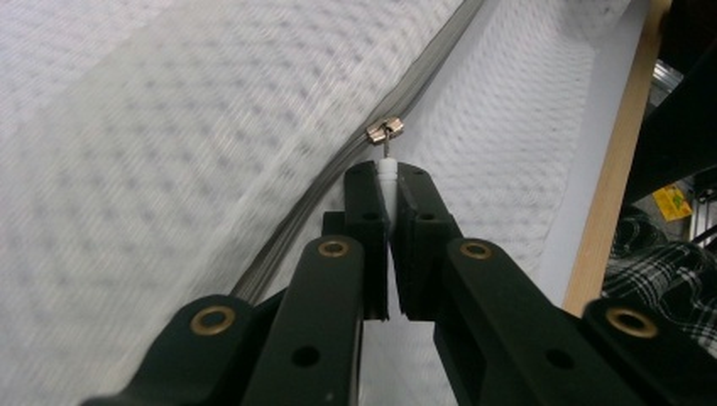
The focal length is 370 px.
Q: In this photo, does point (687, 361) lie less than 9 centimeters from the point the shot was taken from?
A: yes
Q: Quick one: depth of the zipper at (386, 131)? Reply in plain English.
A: Looks like 13.4 centimeters.
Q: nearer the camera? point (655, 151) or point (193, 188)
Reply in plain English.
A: I'd say point (193, 188).
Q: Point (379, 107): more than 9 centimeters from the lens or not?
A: yes
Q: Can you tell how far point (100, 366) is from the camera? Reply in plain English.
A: Depth: 10.2 centimeters.
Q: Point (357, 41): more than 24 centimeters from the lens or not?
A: no
